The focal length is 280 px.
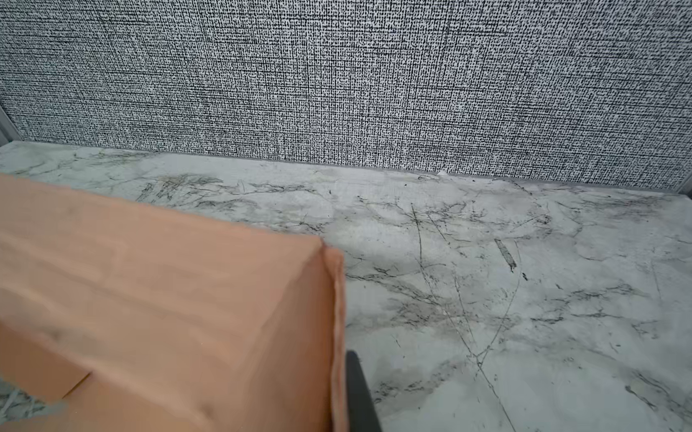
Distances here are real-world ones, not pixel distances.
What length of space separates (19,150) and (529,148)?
0.853 metres

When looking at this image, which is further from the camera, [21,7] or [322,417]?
[21,7]

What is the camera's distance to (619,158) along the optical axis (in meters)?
0.438

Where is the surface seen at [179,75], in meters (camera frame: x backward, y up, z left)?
(-0.441, 0.214, 0.270)

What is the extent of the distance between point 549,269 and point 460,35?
0.293 m

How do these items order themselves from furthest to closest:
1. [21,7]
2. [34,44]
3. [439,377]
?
[34,44], [21,7], [439,377]

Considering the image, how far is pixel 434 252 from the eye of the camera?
0.325 m

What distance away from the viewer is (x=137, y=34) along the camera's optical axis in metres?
0.410

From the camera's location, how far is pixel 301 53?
15.94 inches

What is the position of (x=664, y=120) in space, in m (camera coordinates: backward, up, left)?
(-0.403, 0.126, -0.445)

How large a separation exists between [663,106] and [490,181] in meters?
0.239

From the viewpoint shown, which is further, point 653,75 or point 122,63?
point 122,63

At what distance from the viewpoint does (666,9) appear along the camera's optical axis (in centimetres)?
33.5

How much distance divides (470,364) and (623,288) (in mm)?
195

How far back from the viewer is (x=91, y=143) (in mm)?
521

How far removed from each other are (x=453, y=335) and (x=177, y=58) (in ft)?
1.696

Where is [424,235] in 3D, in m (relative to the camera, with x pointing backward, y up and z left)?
(-0.344, -0.021, -0.094)

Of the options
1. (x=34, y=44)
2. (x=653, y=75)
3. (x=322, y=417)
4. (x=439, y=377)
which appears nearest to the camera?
(x=322, y=417)

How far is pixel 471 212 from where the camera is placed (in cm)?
37.6

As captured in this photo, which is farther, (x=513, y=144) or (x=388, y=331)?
(x=513, y=144)

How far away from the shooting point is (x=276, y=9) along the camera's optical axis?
376mm

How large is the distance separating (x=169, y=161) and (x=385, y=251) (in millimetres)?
378

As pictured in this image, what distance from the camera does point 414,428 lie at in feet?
0.670
